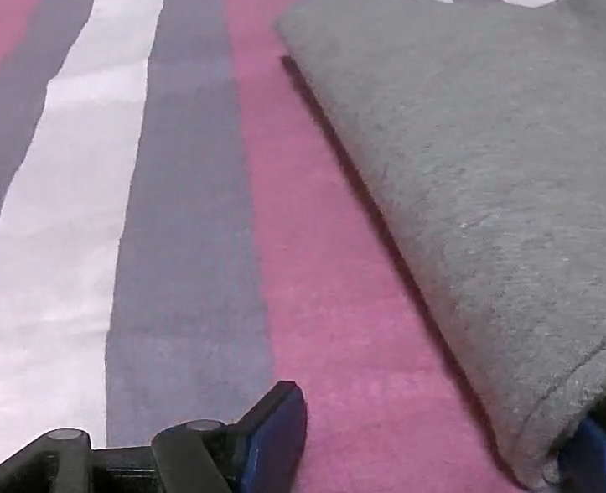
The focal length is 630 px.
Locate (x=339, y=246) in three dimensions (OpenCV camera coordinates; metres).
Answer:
(0.011, 0.000, 0.195)

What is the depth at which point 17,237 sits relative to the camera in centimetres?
20.5

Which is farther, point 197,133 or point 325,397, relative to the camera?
point 197,133

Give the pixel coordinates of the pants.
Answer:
(537,163)

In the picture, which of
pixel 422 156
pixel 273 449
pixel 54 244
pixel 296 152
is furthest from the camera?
pixel 296 152

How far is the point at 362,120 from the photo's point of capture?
7.98 inches

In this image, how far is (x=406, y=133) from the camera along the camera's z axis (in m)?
0.185

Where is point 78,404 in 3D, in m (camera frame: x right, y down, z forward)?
(-0.059, 0.039, 0.150)

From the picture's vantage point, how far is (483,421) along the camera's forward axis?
139mm

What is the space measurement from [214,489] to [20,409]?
3.55 inches

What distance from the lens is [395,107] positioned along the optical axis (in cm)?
19.7

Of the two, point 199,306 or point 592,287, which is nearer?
point 592,287

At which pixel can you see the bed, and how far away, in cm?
[93, 137], 25.6 cm

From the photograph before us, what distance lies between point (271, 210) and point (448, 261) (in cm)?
8.0

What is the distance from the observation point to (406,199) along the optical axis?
0.169 meters

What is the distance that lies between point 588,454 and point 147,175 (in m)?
0.182

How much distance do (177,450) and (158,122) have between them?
192 mm

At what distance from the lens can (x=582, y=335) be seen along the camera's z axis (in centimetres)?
11.3

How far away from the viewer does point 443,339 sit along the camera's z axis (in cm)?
16.1
